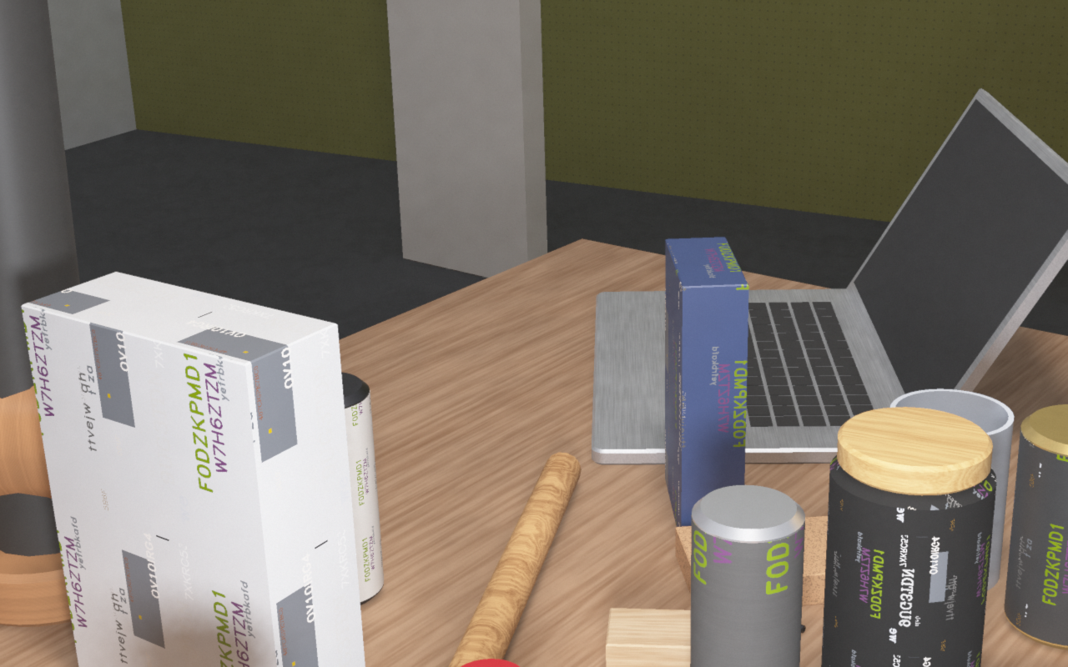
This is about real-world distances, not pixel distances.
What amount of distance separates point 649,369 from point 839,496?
469 mm

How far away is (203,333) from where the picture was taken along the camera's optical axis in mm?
709

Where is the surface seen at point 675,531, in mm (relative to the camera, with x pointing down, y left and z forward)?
(122, -87, 932)

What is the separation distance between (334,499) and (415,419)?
1.339 feet

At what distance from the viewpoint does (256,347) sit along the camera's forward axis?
0.689m

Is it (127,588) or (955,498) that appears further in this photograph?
(127,588)

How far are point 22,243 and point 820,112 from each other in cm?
319.4

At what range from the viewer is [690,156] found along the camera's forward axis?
4.051 m

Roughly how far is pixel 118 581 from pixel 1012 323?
59.6 centimetres

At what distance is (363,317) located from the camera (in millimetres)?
3276

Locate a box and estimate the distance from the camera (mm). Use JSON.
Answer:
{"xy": [703, 371], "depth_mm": 906}

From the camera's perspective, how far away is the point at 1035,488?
80.7 cm

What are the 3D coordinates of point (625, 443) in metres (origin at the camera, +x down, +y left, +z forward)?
(0.078, -0.065, 1.066)

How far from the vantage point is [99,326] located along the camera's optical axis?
724mm

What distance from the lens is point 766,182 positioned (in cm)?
396.1

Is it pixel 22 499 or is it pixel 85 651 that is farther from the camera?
pixel 22 499

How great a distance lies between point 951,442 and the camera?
72.5 centimetres

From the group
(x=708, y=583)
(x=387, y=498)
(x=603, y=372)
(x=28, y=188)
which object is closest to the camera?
(x=708, y=583)
